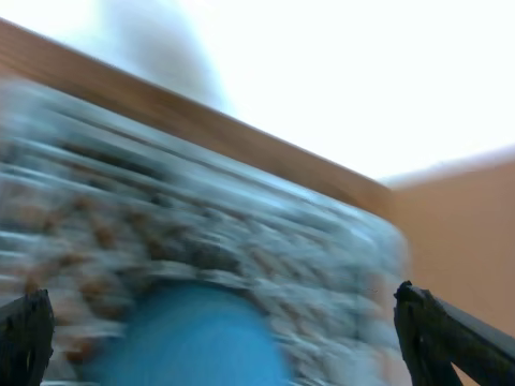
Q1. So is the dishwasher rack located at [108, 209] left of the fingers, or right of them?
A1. It's left for the dishwasher rack.

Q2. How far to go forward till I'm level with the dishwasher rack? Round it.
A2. Approximately 24 cm.

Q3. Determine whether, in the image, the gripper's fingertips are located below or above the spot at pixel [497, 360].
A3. The gripper's fingertips appear above the spot at pixel [497, 360] in the image.

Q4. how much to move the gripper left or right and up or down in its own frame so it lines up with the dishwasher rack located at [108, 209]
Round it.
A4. Shift 11 cm to the left and 9 cm down.

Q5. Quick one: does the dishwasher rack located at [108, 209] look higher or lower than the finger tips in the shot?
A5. In the shot, the dishwasher rack located at [108, 209] appears higher than the finger tips.

